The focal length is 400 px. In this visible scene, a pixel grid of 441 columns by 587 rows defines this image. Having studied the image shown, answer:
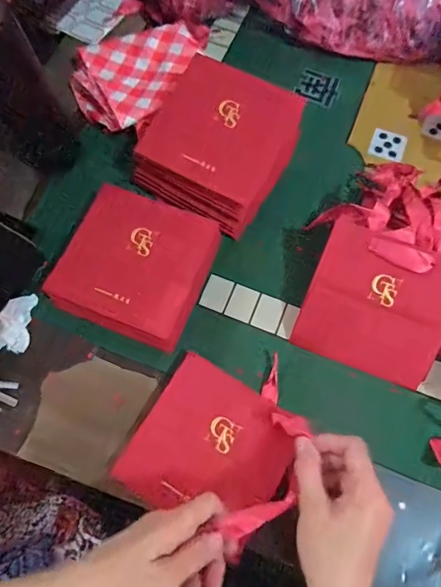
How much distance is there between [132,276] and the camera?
430mm

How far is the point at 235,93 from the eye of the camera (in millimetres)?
444

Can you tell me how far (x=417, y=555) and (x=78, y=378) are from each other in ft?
1.230

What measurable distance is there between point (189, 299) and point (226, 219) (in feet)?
0.319

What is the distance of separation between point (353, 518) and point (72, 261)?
344 mm

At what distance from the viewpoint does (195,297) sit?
1.453 ft

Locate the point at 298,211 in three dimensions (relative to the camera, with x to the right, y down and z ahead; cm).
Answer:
(9.2, -9.6, 47.3)

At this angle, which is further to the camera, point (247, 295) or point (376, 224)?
point (247, 295)

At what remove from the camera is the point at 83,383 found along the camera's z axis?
42.4 cm

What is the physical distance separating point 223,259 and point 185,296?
2.52 inches

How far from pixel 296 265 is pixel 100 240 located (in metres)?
0.218

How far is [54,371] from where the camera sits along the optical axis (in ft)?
1.383

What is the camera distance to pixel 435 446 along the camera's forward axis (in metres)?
0.393

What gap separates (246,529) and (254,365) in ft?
0.493

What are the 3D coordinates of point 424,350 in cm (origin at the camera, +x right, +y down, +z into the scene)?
(20.4, 5.7, 40.4)

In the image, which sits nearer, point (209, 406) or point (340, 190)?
point (209, 406)

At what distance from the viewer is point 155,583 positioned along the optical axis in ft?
0.940

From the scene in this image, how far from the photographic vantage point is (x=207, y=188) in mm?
435

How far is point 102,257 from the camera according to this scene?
425 mm

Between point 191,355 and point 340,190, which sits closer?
point 191,355

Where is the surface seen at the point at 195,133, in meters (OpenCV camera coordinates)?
(-0.027, -0.175, 0.440)
